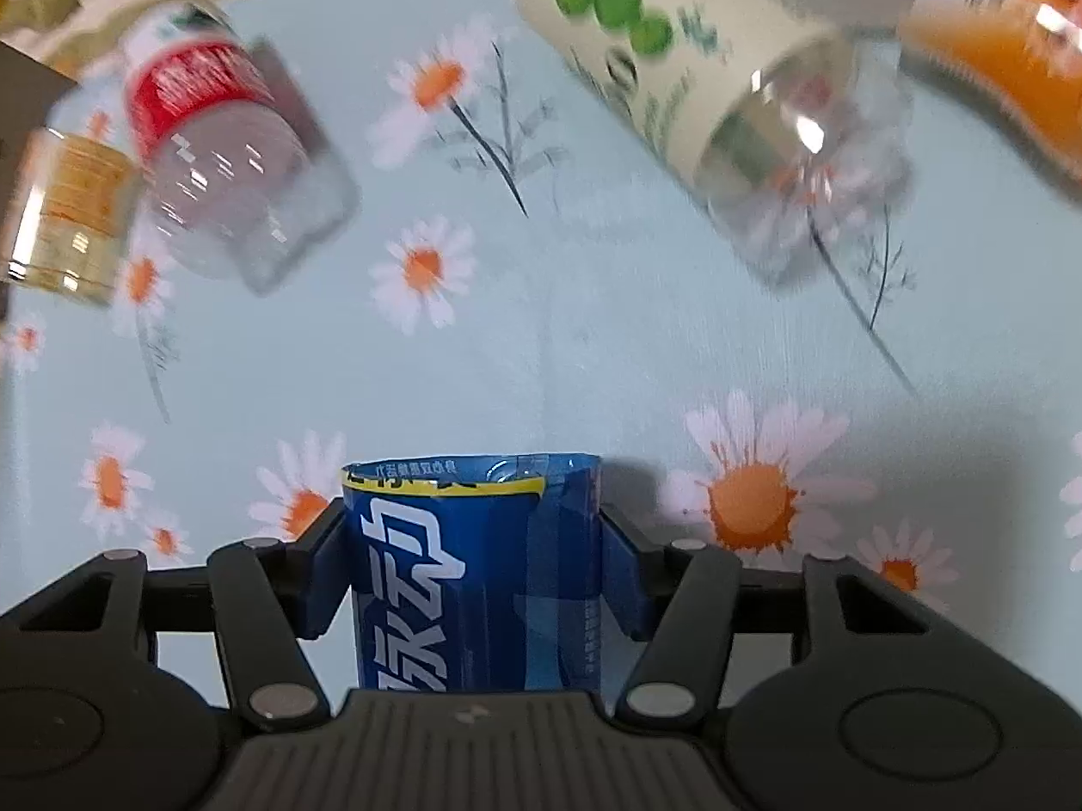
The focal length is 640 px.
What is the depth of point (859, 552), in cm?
15.2
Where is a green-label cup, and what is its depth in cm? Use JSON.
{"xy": [685, 58], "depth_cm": 13.0}
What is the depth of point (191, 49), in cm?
21.4
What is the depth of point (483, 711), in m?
0.06
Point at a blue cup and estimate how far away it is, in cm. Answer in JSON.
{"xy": [474, 584], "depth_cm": 10.8}
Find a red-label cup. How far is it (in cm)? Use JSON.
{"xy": [219, 119], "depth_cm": 20.2}
